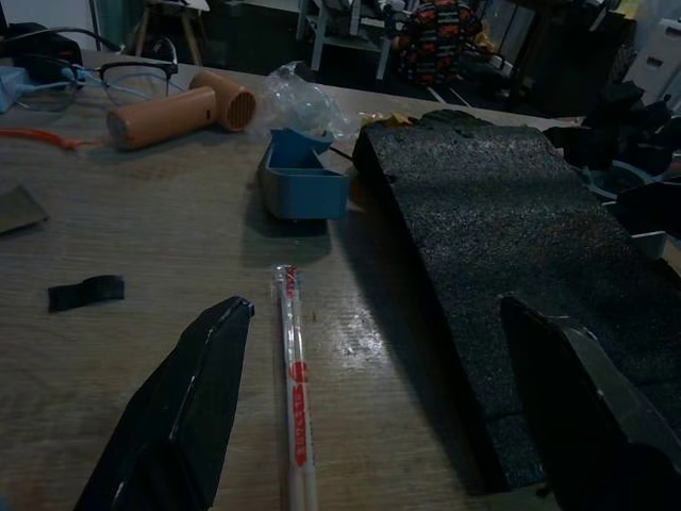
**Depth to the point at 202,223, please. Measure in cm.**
approx. 28.0 centimetres

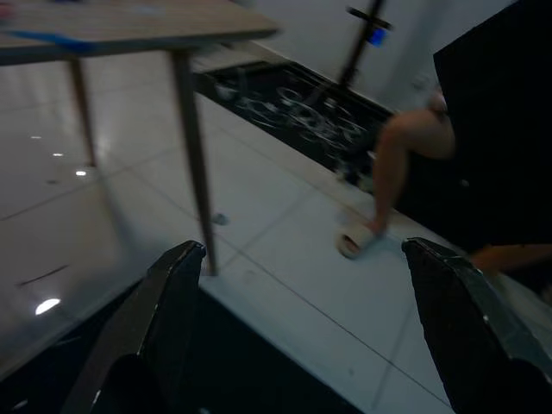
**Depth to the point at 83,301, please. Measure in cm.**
approx. 91.4 centimetres

